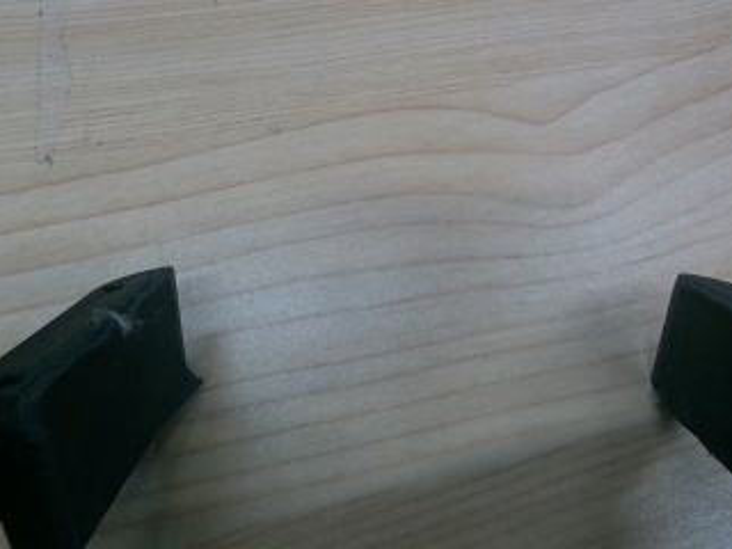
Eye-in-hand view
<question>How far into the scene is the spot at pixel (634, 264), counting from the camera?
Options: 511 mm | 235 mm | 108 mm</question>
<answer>108 mm</answer>
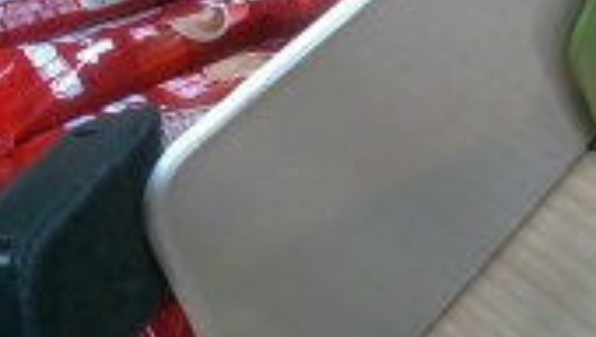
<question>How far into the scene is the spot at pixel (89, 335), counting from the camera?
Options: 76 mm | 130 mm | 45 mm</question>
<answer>76 mm</answer>
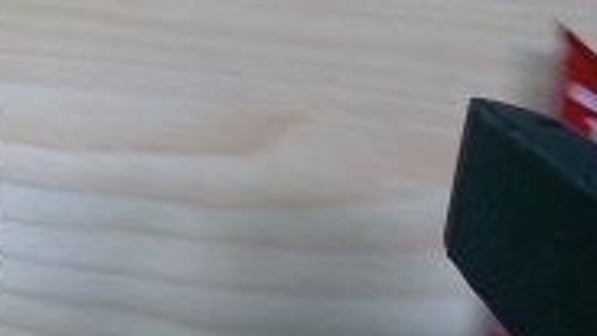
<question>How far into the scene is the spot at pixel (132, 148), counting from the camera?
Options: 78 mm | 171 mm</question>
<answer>171 mm</answer>
